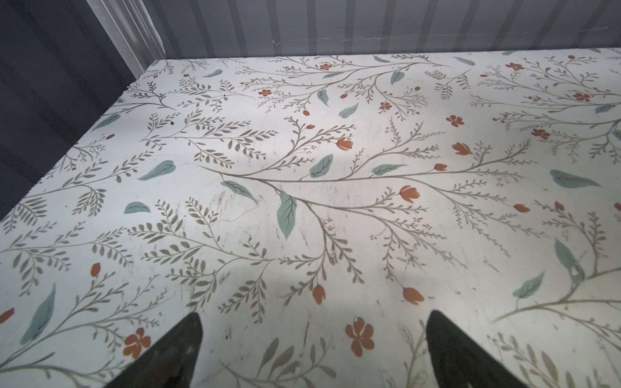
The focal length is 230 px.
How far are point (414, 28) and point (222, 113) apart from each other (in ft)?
1.00

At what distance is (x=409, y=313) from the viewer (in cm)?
13.1

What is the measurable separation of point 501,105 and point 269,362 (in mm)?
306

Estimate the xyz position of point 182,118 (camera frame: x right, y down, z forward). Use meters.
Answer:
(-0.144, -0.080, 0.256)

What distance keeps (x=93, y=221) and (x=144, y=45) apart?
307 millimetres

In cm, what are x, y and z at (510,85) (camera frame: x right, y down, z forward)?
(23.1, -11.7, 25.9)

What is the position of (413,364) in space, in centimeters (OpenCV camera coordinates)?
(5.4, 8.4, 11.7)

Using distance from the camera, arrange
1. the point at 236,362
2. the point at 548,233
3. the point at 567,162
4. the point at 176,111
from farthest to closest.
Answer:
the point at 176,111, the point at 567,162, the point at 548,233, the point at 236,362

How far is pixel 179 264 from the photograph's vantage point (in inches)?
6.16

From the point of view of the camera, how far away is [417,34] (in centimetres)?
34.3

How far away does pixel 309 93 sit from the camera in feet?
0.89

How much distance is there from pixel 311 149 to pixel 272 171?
4.2 centimetres

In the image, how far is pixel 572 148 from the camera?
19.7 cm

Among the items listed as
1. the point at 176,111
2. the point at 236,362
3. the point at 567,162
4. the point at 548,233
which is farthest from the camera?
the point at 176,111

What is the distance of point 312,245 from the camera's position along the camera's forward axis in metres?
0.16

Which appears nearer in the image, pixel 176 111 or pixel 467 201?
pixel 467 201

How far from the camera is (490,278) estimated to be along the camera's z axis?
139mm

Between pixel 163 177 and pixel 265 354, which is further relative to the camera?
pixel 163 177

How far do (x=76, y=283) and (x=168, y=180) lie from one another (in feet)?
0.29

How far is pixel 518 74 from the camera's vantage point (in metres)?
0.27

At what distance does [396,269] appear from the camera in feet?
0.48

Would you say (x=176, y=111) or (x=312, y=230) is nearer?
(x=312, y=230)
